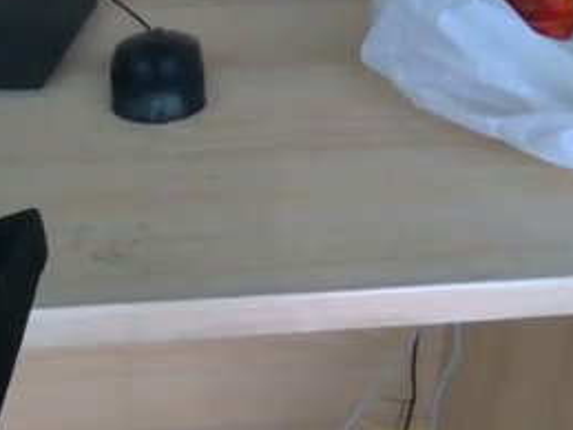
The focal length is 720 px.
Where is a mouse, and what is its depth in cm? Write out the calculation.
Pixel: (158, 67)
Endpoints: (111, 76), (204, 76)
Apparent span = 204 − 111 = 93 px
Actual span ≈ 4.8 cm
Depth = focal length × actual span ÷ apparent span = 720 × 4.8 ÷ 93 = 37.2 cm
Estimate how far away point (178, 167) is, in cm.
32.8
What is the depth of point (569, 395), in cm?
58.6
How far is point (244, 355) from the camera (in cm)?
88.8
